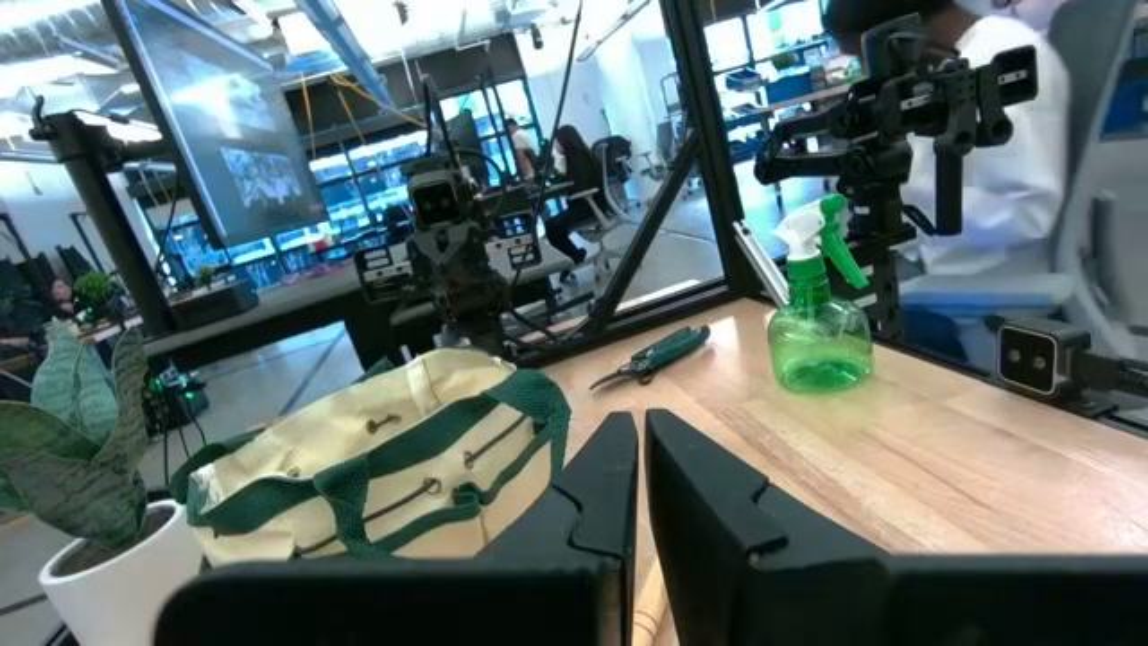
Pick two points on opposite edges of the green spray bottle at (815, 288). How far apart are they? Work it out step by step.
Real span ~ 15.7 cm
Edge pixels: (809, 205), (824, 391)
Span in pixels = sqrt((824 - 809)**2 + (391 - 205)**2) = 187 px
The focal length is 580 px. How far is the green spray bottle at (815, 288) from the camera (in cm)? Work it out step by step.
Distance = focal length * real span / span in pixels = 580 * 15.7 / 187 = 48.7 cm
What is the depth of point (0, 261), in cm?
387.3
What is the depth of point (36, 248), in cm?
418.9
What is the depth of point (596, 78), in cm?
477.2
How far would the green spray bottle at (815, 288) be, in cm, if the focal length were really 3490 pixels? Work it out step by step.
Distance = focal length * real span / span in pixels = 3490 * 15.7 / 187 = 293.0 cm
